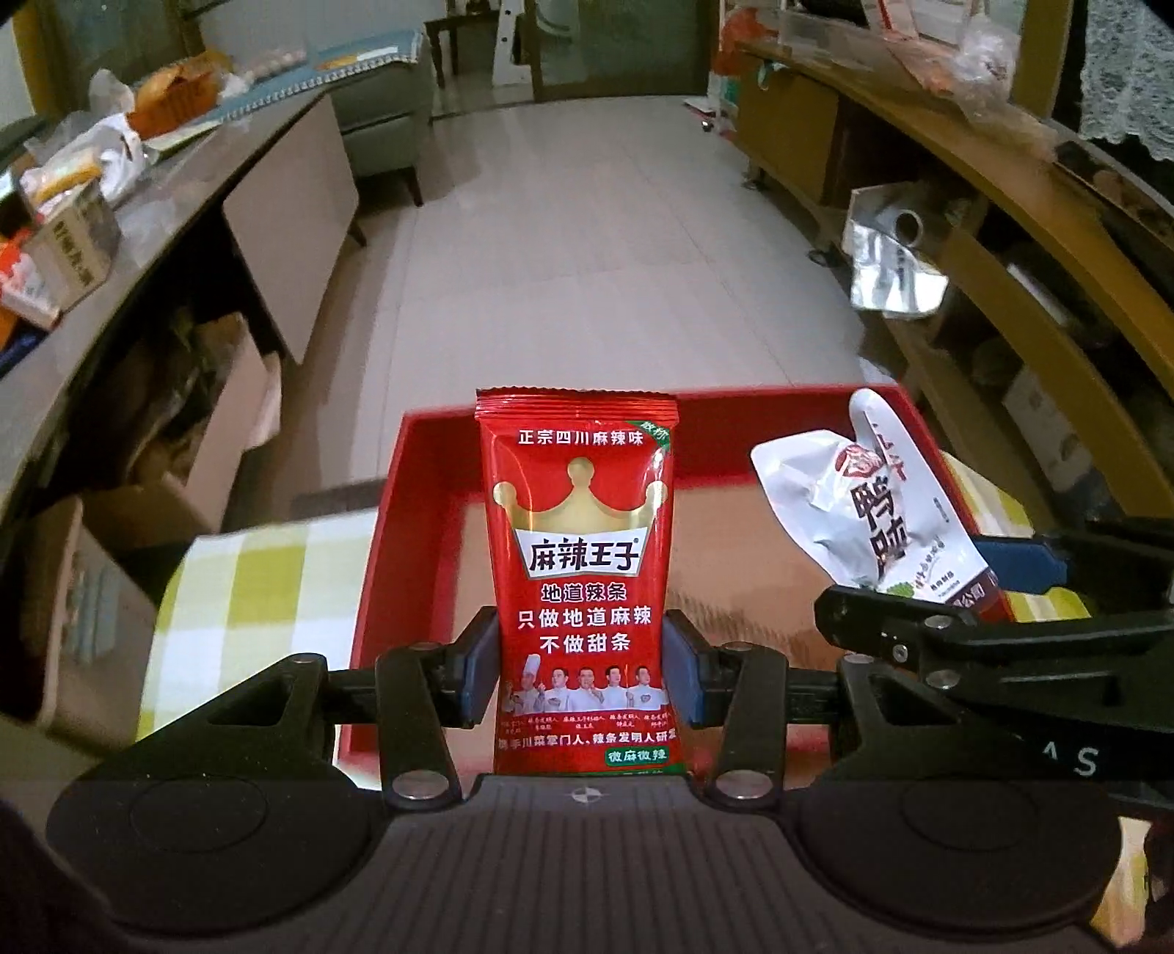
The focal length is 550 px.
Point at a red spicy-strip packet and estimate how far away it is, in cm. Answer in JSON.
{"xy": [577, 465], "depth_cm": 14.4}
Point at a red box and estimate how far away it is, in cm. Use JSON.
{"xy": [434, 478], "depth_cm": 29.5}
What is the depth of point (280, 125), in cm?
58.8
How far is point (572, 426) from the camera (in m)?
0.14
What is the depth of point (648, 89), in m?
1.77
